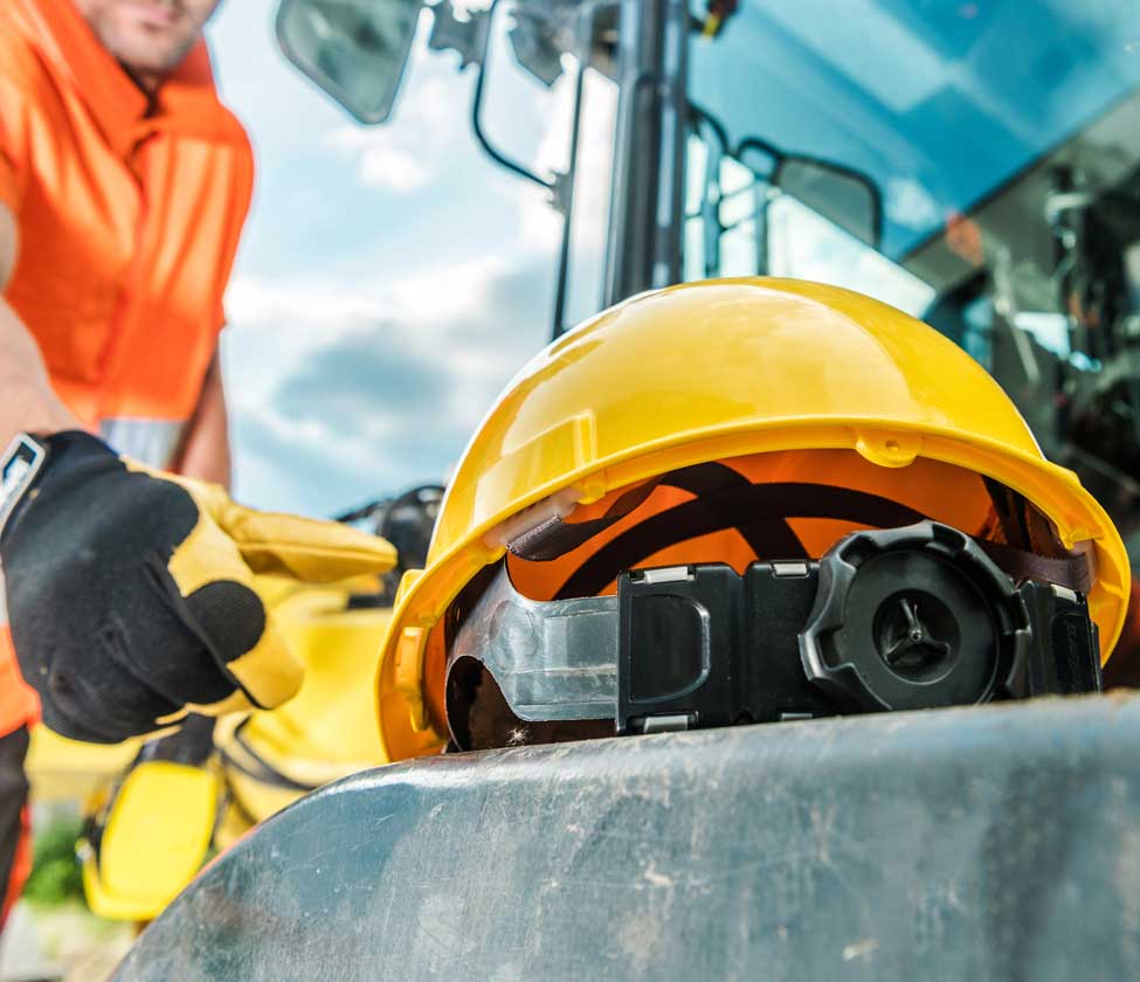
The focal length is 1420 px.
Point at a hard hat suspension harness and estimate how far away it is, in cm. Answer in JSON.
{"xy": [774, 619], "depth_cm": 39.4}
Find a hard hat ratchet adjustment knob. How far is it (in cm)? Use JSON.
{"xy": [914, 622], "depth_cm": 39.0}
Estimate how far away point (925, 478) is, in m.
0.516
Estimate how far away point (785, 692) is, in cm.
39.0
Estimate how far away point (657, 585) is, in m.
0.400
